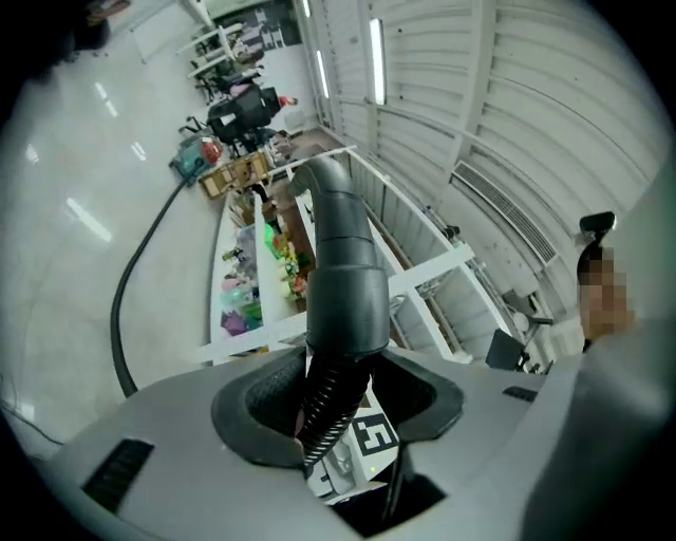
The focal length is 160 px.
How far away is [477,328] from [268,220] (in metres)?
1.971

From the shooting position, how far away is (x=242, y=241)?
5.240ft

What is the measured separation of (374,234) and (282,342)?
0.920 meters

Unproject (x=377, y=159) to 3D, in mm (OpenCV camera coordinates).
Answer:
(822, -2302, 2912)

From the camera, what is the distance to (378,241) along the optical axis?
1.046 metres

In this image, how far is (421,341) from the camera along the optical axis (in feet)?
2.801

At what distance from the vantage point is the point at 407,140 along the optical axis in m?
2.049

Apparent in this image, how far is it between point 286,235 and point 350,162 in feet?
4.623

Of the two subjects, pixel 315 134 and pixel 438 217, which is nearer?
pixel 438 217

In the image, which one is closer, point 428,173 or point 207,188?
point 207,188

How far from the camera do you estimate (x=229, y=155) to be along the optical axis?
7.899ft

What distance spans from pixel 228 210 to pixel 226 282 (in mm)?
1021

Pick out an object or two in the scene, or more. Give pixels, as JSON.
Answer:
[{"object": "smooth cuff", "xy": [343, 300]}]

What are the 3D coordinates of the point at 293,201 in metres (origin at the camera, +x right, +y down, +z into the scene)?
(-0.769, -1.152, 2.548)

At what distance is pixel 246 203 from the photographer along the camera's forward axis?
1.778 meters

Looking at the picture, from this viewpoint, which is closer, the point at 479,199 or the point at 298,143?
the point at 479,199

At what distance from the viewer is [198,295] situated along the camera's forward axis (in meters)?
1.027

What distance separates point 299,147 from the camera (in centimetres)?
385.9
